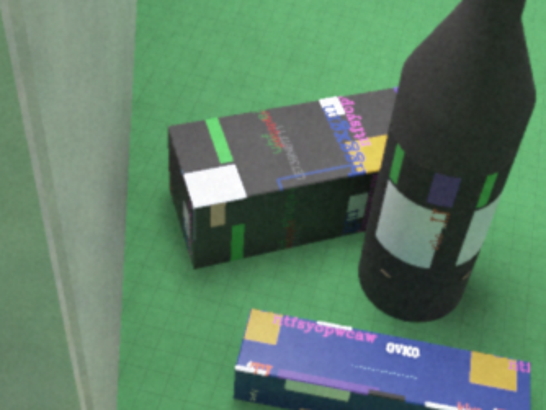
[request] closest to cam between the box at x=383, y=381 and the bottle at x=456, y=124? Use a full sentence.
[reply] Of the box at x=383, y=381 and the bottle at x=456, y=124, nearest the camera position is the bottle.
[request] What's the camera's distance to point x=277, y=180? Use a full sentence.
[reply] The photo places point x=277, y=180 at a depth of 0.596 metres.
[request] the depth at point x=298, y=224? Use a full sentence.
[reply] Point x=298, y=224 sits 0.627 metres from the camera.
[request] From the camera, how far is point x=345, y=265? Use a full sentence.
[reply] Point x=345, y=265 has a depth from the camera of 0.641 metres.
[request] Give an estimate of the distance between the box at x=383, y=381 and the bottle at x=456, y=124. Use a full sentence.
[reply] distance from the box at x=383, y=381 to the bottle at x=456, y=124 is roughly 0.166 metres
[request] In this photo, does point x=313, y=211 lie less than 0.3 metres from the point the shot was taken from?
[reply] no
